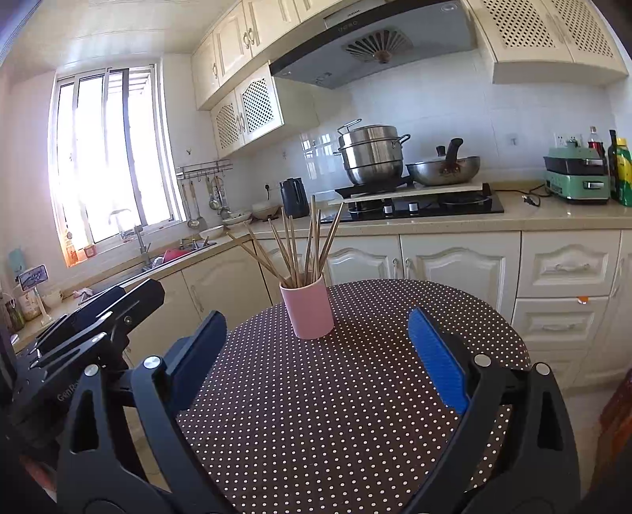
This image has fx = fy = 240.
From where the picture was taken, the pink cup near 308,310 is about 42.0 cm away.
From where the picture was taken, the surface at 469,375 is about 6.2 cm away.
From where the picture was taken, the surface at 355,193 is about 100.9 cm away.
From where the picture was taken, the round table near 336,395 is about 28.9 cm away.
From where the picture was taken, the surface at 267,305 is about 137.0 cm away.
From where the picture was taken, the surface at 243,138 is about 147.5 cm away.
